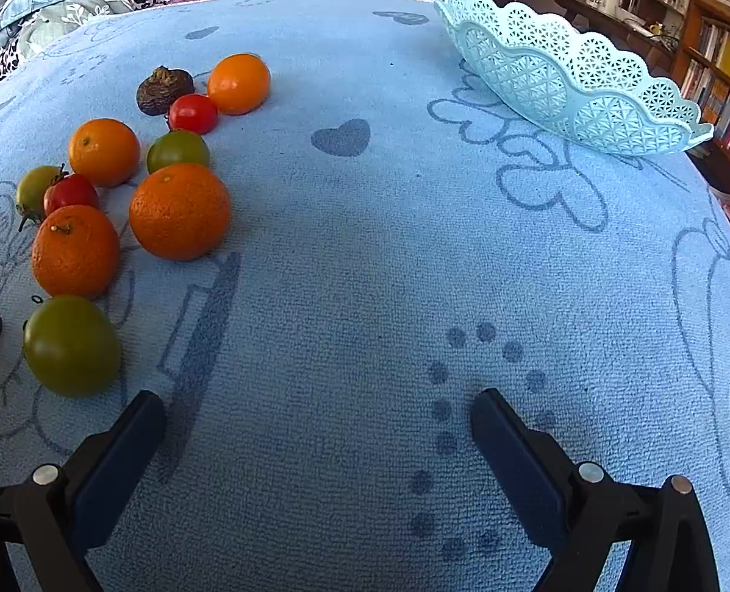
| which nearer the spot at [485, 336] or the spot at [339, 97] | the spot at [485, 336] |
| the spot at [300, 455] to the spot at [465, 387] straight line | 5.6 cm |
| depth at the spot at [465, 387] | 11.7 cm |
